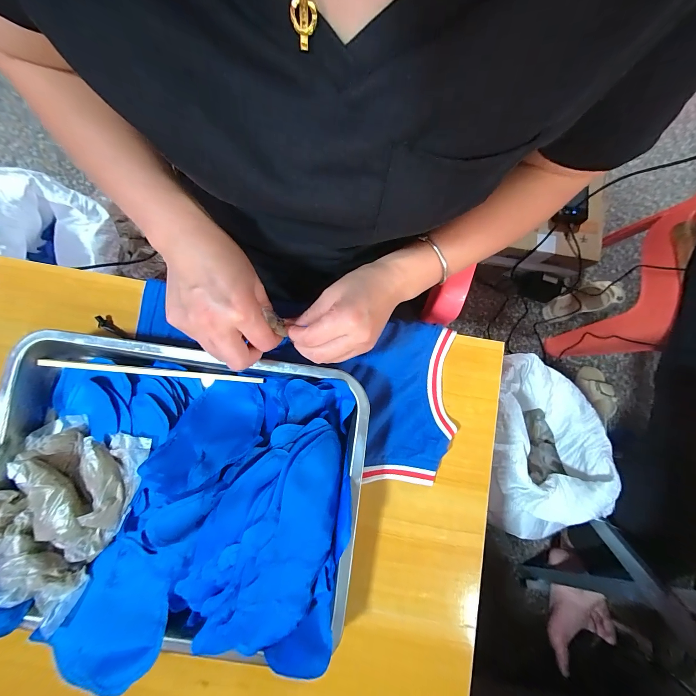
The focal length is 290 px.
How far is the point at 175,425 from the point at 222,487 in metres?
0.104

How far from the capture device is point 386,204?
0.187 meters

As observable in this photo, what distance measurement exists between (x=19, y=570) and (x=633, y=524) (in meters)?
0.856

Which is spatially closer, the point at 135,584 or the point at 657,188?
the point at 135,584

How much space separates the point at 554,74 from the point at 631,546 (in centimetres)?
72.8

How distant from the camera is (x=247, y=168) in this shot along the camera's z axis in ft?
0.615

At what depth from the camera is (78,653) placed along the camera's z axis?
0.277m

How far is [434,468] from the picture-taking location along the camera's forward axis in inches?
12.49

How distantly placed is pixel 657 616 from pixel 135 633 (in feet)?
4.522

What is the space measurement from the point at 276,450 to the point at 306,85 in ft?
0.818

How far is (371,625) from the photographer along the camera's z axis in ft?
1.022

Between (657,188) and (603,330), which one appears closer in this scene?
(603,330)

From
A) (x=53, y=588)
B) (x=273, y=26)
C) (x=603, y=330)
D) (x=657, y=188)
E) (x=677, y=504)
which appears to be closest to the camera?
(x=273, y=26)

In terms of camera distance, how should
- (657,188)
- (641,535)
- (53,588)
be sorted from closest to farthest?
(53,588) < (641,535) < (657,188)

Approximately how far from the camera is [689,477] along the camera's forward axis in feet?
1.440

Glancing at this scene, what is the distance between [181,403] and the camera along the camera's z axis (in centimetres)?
30.9

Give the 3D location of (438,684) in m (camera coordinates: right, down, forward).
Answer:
(0.095, 0.353, 0.306)

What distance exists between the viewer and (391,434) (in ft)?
1.039

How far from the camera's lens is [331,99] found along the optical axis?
0.165 meters

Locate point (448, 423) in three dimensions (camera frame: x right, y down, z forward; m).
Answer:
(0.109, 0.082, 0.316)

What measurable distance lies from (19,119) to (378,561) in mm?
2050

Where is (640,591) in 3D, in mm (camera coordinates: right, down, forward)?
(504, 420, 504)
